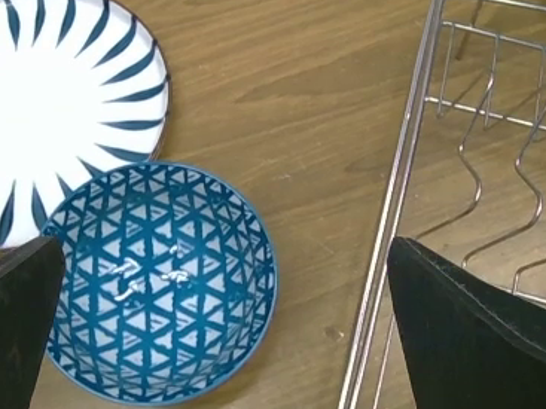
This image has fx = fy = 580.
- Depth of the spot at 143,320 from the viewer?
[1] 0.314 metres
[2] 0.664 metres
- [1] 0.314 metres
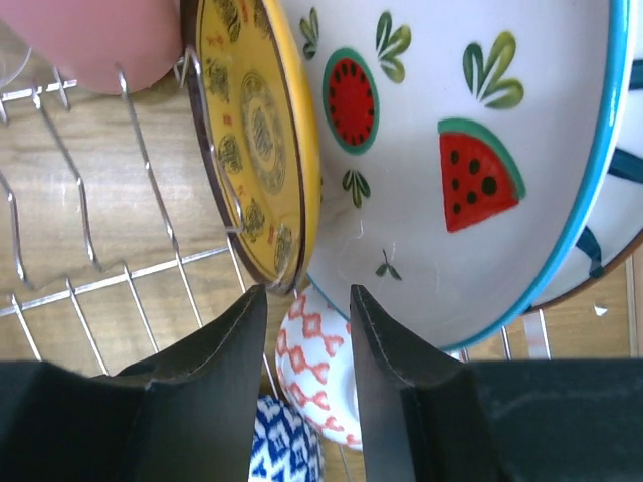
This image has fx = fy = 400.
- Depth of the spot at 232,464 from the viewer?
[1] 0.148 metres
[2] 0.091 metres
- [2] 0.091 metres
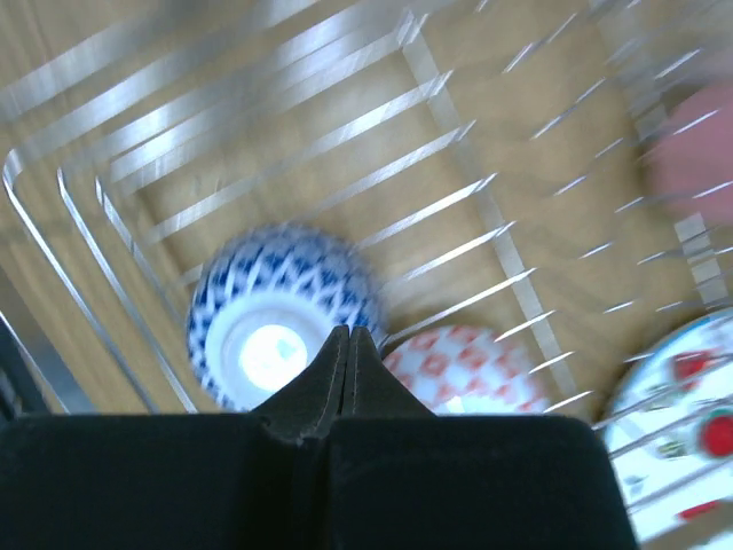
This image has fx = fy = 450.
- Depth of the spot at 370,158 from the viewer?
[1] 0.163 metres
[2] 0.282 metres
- [2] 0.282 metres
